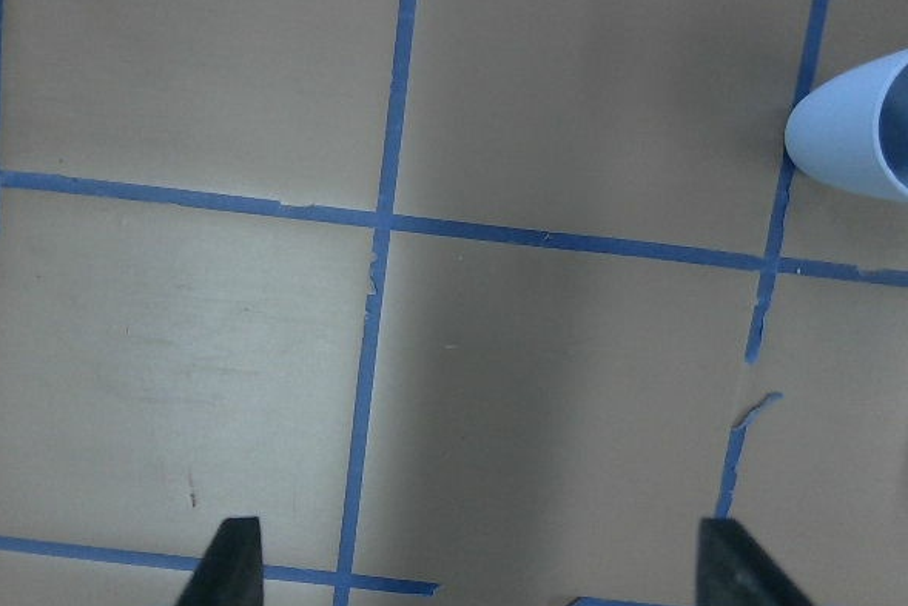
How do I get my jaws over to the cup? Need all three directions. 197 millimetres right, 110 millimetres up, 197 millimetres forward
